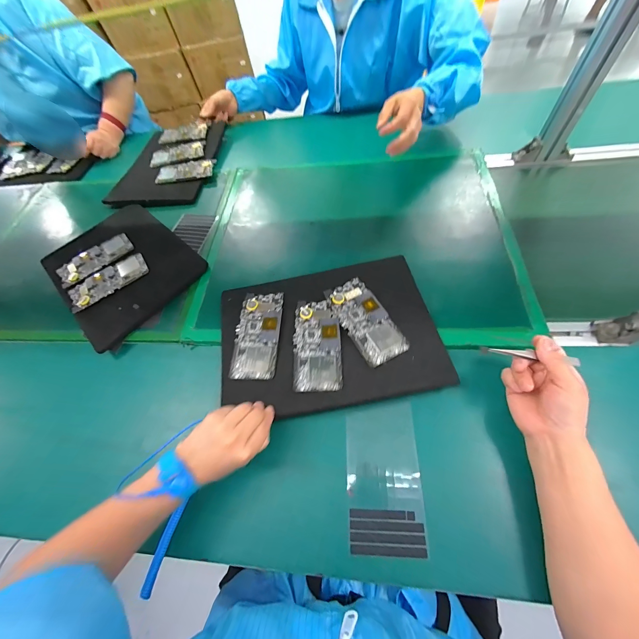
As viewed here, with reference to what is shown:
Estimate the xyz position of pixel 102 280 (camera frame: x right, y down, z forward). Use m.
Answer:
(-0.428, -0.078, 0.544)

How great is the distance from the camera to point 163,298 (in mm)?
526

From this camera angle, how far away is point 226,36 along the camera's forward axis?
97.3 cm

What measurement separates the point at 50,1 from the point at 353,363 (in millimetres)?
1110

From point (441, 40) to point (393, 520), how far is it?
2.900 feet

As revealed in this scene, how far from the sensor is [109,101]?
0.763m

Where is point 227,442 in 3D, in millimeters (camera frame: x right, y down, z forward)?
(-103, 138, 310)

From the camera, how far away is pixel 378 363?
408 millimetres

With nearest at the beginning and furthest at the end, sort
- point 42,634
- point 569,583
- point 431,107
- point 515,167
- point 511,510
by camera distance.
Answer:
point 42,634, point 569,583, point 511,510, point 431,107, point 515,167

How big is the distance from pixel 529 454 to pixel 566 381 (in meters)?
0.099

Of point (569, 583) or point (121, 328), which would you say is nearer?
point (569, 583)

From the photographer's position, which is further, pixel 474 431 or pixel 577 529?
pixel 474 431

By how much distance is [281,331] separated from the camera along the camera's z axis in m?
0.454

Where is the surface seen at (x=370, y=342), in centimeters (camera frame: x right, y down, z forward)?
(7.8, 3.6, 42.5)

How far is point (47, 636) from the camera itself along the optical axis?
191mm

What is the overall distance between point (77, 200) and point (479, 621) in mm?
1290

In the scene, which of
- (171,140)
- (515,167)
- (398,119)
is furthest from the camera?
(171,140)

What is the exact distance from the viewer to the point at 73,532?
27.2 centimetres

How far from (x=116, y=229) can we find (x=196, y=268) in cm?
23.7

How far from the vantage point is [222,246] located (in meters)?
0.576

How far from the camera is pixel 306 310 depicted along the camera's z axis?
1.521 ft

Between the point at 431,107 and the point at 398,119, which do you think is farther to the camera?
the point at 431,107

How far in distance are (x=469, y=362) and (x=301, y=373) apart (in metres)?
0.250
